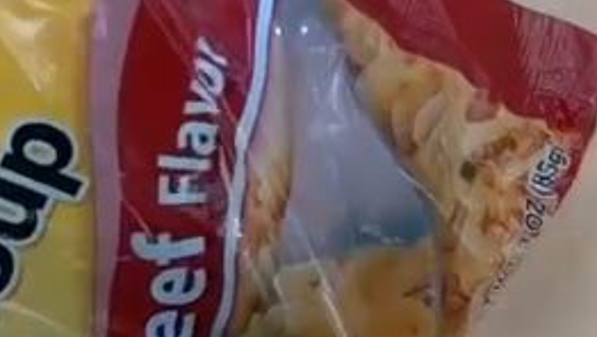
* **measured depth of the spot at pixel 497,288:** 11.2 centimetres
* **3D dist the spot at pixel 308,206 to the spot at pixel 497,288:** 3.4 centimetres
* **the spot at pixel 308,206 distance from viewpoint:** 10.2 centimetres
* **the spot at pixel 504,158 z distance from camera:** 10.3 centimetres
* **Euclidean distance the spot at pixel 381,196 to the spot at pixel 434,146:** 1.0 centimetres
